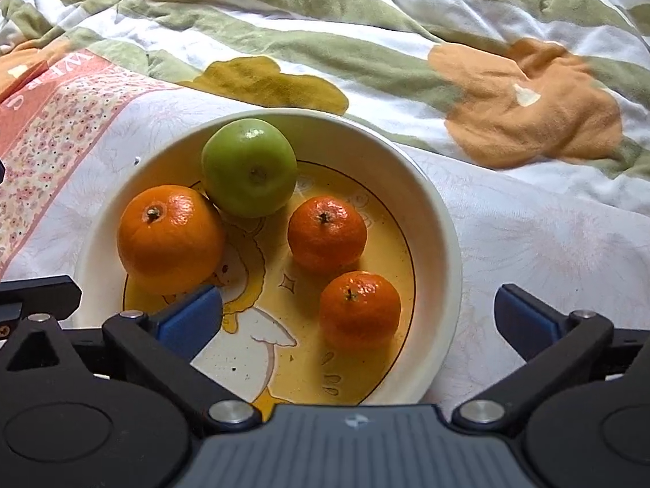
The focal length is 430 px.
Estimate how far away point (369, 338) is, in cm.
18.0
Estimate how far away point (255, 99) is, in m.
0.58
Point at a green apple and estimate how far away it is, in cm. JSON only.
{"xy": [249, 167], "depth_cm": 21.0}
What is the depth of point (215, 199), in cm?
21.5
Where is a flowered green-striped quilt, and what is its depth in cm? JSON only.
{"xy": [406, 6], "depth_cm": 66.9}
